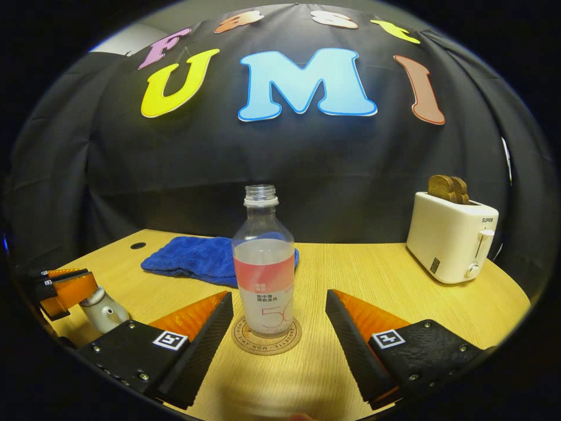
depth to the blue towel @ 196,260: 33.5cm
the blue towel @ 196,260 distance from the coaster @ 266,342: 23.1cm
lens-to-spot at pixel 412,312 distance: 18.8cm
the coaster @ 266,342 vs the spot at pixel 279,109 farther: the spot at pixel 279,109
